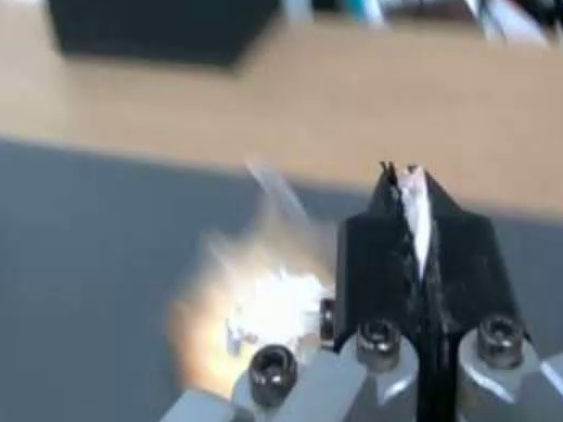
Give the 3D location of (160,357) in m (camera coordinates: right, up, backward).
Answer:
(-0.062, -0.057, -0.289)

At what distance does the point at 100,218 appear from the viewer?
38.1 cm

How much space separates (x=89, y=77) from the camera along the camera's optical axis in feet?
1.815

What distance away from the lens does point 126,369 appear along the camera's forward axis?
11.28 inches

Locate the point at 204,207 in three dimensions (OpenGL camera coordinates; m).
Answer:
(-0.051, 0.002, -0.373)

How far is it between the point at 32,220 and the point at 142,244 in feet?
0.294

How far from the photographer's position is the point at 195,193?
0.387 m

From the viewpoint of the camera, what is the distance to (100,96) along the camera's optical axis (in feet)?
1.712

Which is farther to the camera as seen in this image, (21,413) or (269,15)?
(269,15)

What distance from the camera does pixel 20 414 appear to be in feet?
0.913

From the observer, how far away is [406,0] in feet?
2.966

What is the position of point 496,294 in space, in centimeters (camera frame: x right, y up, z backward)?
(4.4, -1.3, -10.3)

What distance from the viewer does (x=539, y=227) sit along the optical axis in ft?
1.023

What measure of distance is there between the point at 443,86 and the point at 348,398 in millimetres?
415

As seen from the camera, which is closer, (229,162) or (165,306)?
(165,306)

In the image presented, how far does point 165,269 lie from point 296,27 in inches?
12.61

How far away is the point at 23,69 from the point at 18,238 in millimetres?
258

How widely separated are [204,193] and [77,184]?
0.324 feet

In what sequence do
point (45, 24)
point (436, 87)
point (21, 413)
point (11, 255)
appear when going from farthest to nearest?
point (45, 24) > point (436, 87) > point (11, 255) > point (21, 413)

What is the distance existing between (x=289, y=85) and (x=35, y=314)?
0.849ft

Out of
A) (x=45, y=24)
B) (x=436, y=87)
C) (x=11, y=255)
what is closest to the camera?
(x=11, y=255)

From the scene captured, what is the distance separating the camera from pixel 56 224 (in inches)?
15.03

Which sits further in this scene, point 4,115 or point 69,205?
point 4,115
